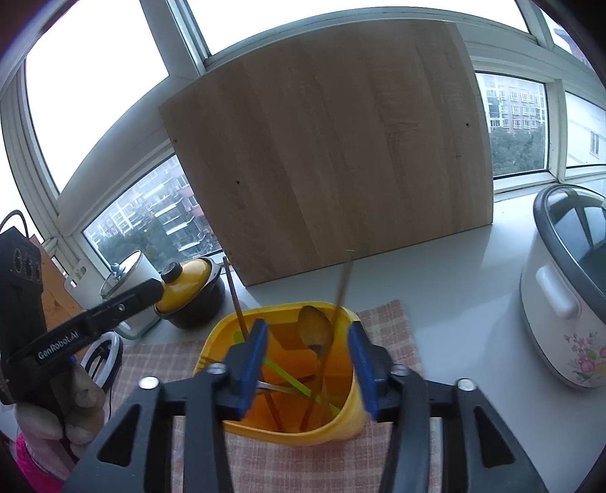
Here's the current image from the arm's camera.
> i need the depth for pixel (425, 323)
28.6cm
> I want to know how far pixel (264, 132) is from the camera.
31.7cm
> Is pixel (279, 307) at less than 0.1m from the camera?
no
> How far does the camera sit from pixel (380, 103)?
27.9cm
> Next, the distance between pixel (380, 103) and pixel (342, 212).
19.4cm
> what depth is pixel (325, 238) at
41.3cm
